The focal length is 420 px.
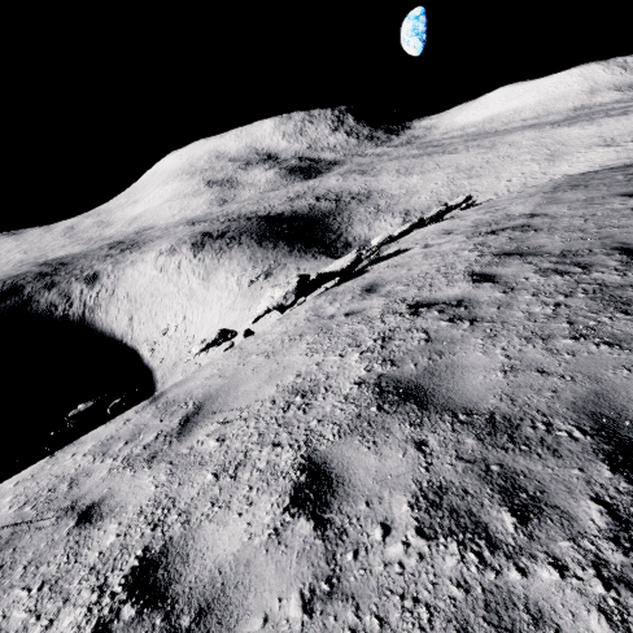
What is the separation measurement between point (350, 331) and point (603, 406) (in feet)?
10.8

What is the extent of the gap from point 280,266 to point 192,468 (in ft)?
205

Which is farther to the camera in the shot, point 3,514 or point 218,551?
point 3,514

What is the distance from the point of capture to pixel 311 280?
10401 mm

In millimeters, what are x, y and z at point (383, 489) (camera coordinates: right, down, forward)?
(413, 1053, 2521)

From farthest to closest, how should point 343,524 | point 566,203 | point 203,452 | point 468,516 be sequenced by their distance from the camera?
point 566,203
point 203,452
point 343,524
point 468,516

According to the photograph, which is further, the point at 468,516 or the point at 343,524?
the point at 343,524

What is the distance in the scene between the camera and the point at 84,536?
3231mm

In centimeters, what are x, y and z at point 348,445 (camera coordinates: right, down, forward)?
(24, 93, 301)

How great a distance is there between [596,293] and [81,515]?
5.29 meters

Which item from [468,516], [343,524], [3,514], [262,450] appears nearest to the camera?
[468,516]

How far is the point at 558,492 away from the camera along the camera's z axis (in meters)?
2.14

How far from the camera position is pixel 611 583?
65.5 inches

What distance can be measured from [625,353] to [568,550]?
1.96 metres

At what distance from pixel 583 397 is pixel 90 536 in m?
3.67

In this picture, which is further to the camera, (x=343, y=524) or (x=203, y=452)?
(x=203, y=452)

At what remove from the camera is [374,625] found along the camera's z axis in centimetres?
181

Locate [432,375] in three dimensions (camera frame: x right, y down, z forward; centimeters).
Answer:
(103, 52, 359)

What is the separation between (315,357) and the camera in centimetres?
508

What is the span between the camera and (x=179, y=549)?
2.63 m

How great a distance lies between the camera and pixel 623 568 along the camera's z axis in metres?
1.70

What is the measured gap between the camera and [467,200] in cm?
1793

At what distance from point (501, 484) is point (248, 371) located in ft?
12.5
